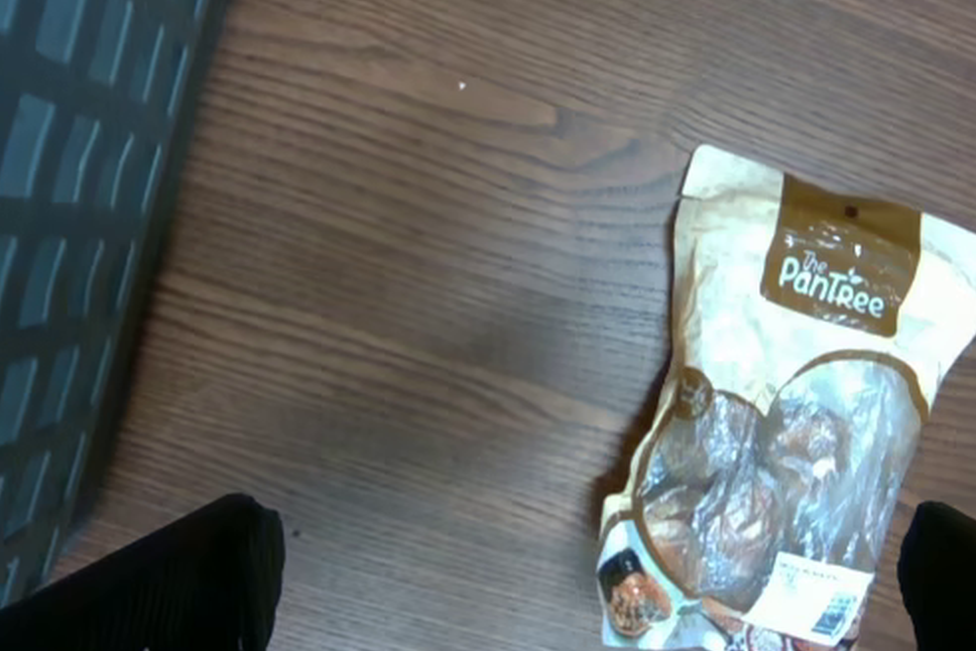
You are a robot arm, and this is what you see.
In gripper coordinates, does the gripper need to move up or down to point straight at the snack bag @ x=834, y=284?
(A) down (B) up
(A) down
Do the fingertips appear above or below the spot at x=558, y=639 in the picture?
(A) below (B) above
(B) above
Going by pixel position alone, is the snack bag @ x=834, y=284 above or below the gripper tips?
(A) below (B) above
(B) above
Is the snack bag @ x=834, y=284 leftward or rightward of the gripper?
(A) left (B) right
(B) right
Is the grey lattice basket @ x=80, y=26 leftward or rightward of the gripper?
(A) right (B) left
(B) left
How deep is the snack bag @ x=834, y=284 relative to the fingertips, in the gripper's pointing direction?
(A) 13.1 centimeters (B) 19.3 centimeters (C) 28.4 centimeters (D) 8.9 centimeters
(B) 19.3 centimeters
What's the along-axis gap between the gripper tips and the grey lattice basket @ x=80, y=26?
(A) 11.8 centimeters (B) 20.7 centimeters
(A) 11.8 centimeters
